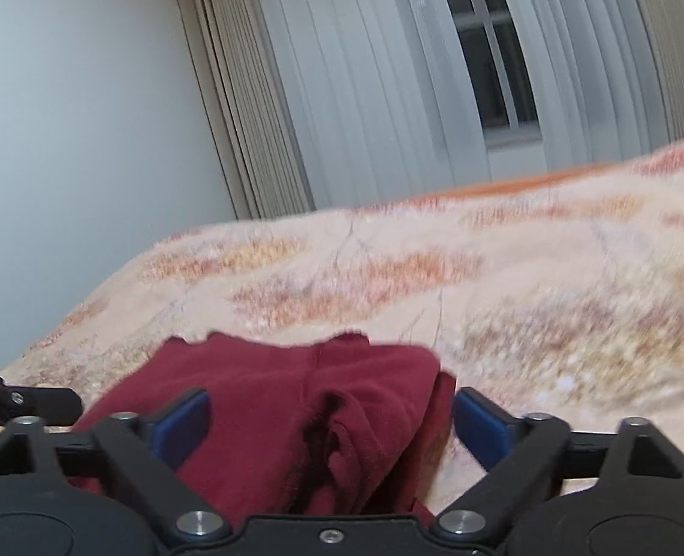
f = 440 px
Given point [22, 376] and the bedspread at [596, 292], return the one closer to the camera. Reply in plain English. The bedspread at [596, 292].
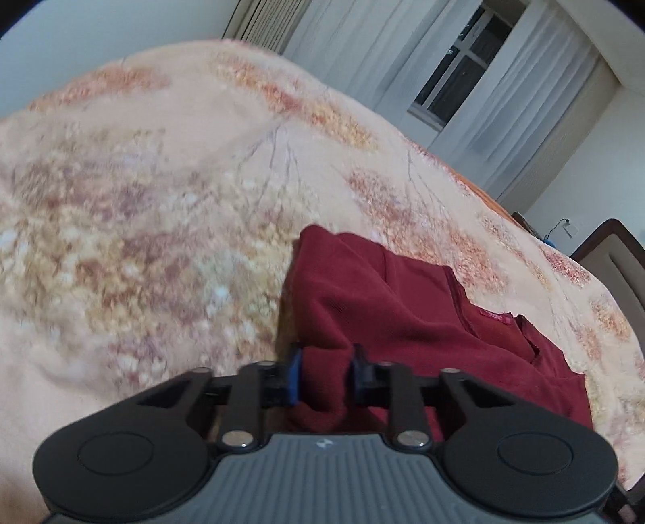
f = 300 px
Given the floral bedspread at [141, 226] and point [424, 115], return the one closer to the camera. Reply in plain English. The floral bedspread at [141, 226].
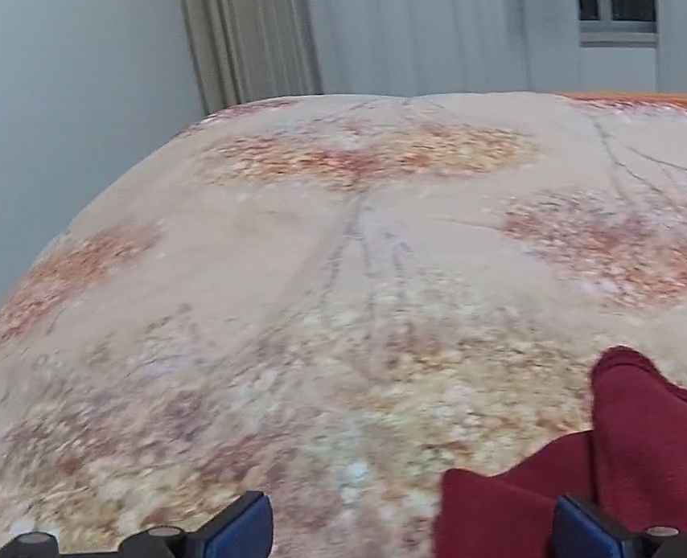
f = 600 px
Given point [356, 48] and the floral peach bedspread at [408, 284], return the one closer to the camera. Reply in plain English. The floral peach bedspread at [408, 284].
